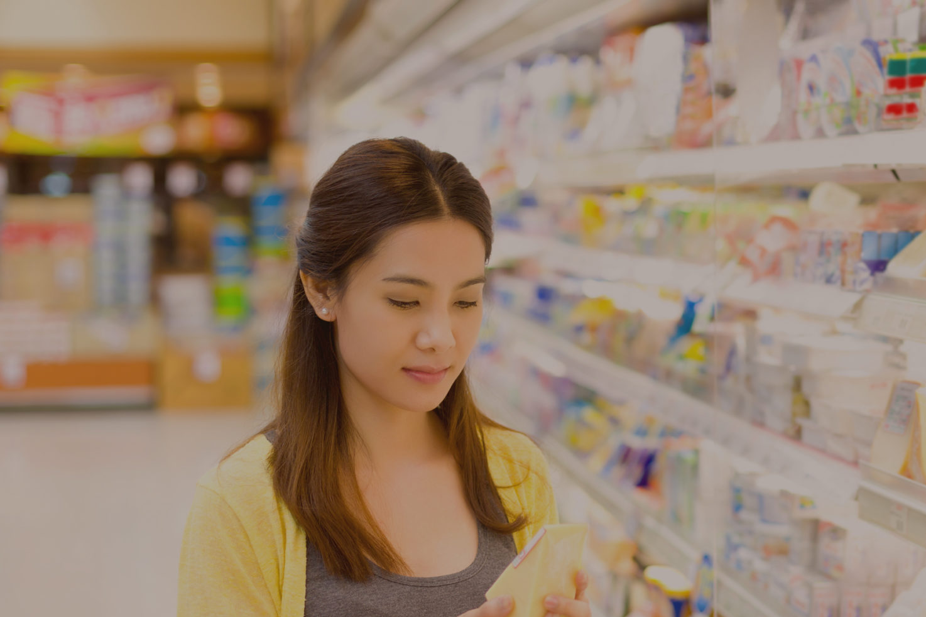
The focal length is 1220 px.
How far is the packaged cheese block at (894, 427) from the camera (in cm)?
185.7
